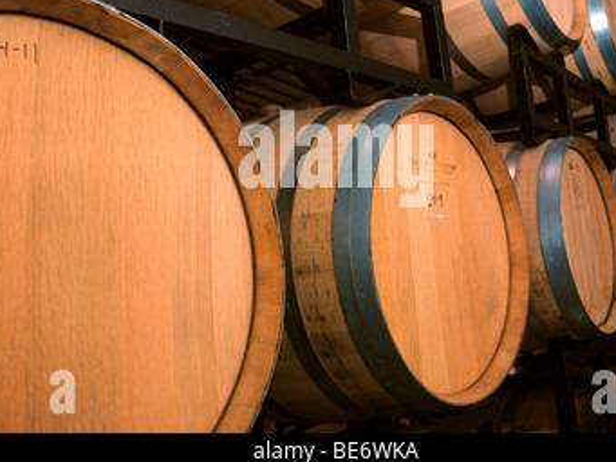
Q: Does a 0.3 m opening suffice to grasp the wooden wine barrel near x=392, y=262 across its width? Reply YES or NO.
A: NO
